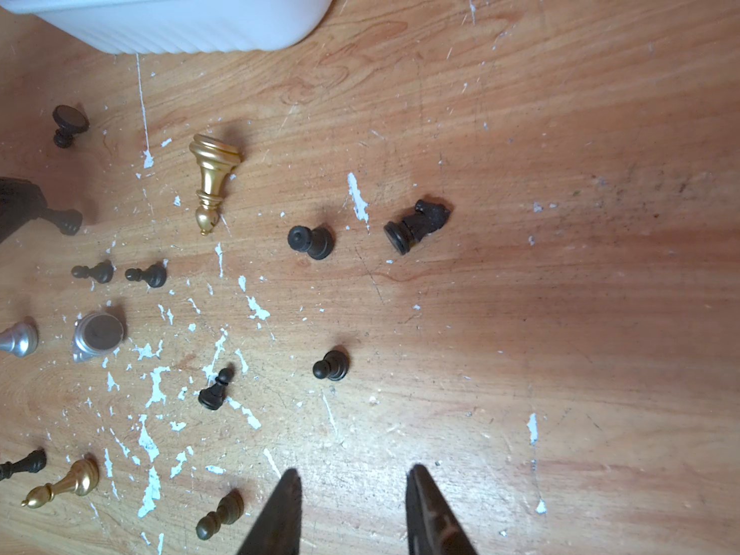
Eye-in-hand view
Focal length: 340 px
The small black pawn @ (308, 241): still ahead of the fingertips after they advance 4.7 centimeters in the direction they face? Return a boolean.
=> true
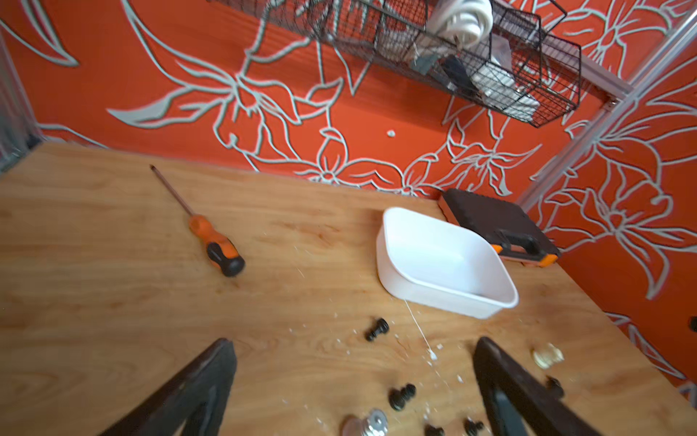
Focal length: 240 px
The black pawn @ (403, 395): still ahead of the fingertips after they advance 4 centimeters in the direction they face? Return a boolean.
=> true
